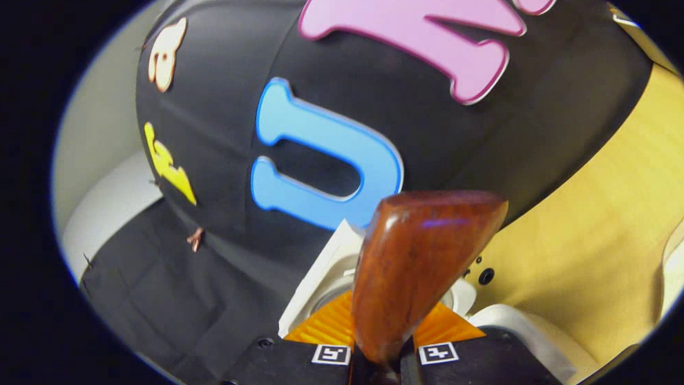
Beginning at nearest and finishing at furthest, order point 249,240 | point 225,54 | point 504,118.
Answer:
1. point 504,118
2. point 225,54
3. point 249,240

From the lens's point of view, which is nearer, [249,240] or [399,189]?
[399,189]

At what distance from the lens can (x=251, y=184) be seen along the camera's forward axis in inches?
18.31

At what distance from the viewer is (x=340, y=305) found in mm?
110

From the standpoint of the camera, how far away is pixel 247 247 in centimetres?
64.6

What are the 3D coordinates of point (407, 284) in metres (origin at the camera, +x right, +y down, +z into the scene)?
(0.017, 0.029, 0.054)

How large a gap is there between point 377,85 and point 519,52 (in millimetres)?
231

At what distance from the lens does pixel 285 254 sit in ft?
1.996

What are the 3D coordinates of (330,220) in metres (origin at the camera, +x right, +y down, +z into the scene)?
(-0.026, 0.070, 0.489)

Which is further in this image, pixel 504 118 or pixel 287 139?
pixel 287 139

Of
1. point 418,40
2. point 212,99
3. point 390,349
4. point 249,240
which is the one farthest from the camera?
point 249,240

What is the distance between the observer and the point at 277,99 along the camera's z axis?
329 millimetres

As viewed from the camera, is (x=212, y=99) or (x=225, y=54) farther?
(x=212, y=99)

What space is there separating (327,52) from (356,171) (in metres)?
0.232

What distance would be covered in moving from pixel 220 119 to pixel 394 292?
1.523ft

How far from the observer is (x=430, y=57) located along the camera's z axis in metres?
0.231

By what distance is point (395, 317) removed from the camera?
0.060 metres

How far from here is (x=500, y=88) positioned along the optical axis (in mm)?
229

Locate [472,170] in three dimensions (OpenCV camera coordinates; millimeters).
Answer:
(230, -45, 343)

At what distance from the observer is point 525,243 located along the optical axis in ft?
1.355

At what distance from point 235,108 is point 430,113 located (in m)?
0.345

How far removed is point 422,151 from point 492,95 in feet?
0.517

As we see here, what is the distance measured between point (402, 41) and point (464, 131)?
184 mm
